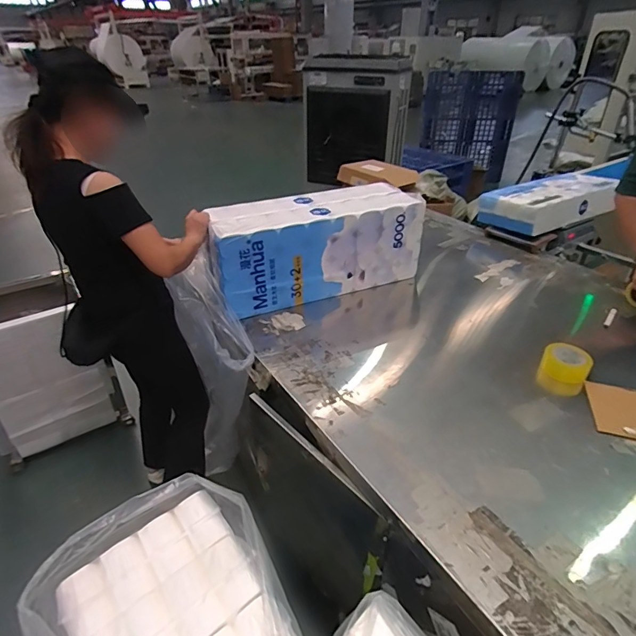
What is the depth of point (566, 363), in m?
1.14
